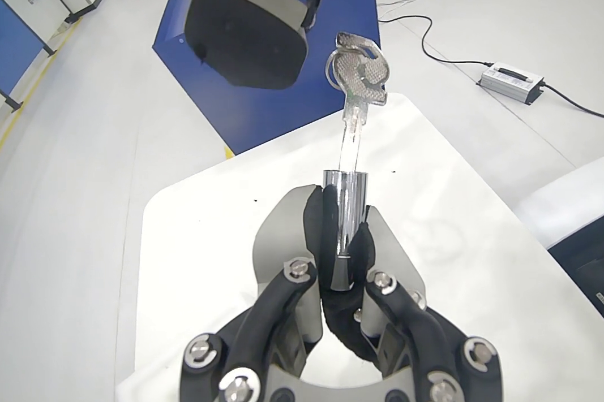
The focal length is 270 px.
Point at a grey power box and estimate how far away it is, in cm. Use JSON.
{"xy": [522, 85], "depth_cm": 124.3}
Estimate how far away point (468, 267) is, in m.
0.358
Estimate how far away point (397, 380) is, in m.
0.064
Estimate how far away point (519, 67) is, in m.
1.412
